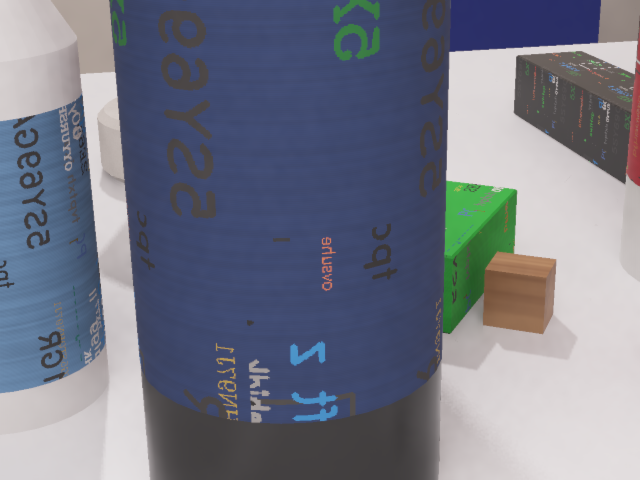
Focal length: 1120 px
How long would a straight line from the spot at pixel (293, 285) to the block at (519, 292) be? Use a full sentence.
Between the spot at pixel (293, 285) and the block at (519, 292), the distance is 0.169 metres.
How long would a straight line from the spot at pixel (614, 444) to the spot at pixel (456, 219) be? Use a full sentence.
Between the spot at pixel (614, 444) and the spot at pixel (456, 219), the distance is 0.129 metres.
How long would a straight line from the spot at pixel (599, 50) to the spot at pixel (27, 406) be? Use a full sentence.
Between the spot at pixel (599, 50) and the spot at pixel (27, 406), the distance is 0.667 metres.
How long would a straight line from the spot at pixel (554, 176) to the spot at pixel (404, 375) be? Use a full sentence.
Between the spot at pixel (554, 176) and the spot at pixel (404, 375), the distance is 0.331 metres.
Tell me the distance between the camera and the block at (519, 292). Use a full sentence.
In camera coordinates, the block at (519, 292) has a depth of 0.420 metres.
